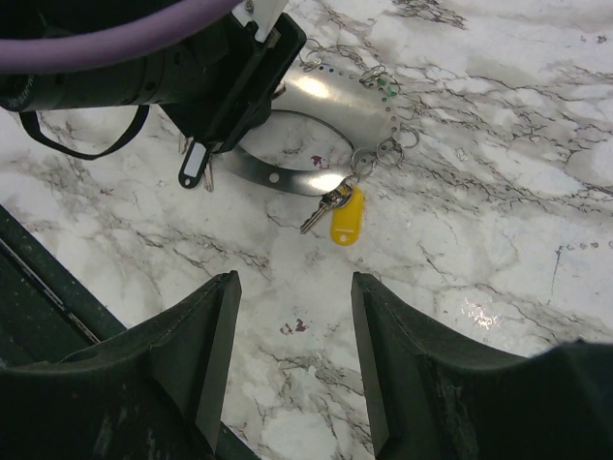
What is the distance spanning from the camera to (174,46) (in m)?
0.183

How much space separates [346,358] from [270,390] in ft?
0.203

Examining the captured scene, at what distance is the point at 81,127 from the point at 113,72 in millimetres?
258

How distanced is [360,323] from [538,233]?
208mm

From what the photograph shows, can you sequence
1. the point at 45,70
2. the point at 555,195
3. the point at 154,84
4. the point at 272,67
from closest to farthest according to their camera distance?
1. the point at 45,70
2. the point at 154,84
3. the point at 272,67
4. the point at 555,195

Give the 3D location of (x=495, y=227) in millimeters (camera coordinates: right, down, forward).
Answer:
(140, -2, 279)

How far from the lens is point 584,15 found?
0.305 m

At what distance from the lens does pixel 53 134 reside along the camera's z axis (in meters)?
0.381

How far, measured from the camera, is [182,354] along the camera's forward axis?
0.285 feet

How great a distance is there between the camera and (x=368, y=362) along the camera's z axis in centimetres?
11.5

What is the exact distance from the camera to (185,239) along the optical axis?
325 millimetres

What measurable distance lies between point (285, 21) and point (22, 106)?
5.45 inches

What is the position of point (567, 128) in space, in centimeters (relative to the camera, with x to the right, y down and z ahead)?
(19.9, -7.8, 28.7)

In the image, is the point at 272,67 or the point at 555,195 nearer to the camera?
the point at 272,67

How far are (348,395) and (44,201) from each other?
332 mm

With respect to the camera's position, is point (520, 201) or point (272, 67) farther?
point (520, 201)

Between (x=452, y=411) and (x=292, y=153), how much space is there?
29.0 centimetres

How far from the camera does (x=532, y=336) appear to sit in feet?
0.845

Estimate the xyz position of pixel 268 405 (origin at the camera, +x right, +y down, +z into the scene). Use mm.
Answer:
(-28, 131, 280)

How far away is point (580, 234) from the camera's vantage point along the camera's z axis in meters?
0.267

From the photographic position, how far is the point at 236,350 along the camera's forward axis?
0.295m

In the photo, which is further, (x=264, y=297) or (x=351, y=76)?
(x=351, y=76)

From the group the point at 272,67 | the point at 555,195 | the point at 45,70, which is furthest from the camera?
the point at 555,195
